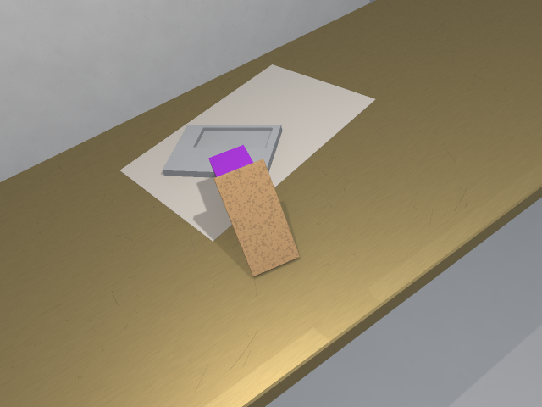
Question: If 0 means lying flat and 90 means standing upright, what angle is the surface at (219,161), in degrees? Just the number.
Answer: 0

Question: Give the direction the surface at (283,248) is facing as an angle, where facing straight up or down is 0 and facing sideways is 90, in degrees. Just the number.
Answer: 55

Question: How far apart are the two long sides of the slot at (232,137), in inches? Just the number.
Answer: 2

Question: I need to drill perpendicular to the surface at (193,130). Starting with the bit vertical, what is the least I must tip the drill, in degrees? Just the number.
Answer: 0

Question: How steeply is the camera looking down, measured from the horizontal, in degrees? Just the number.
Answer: 46

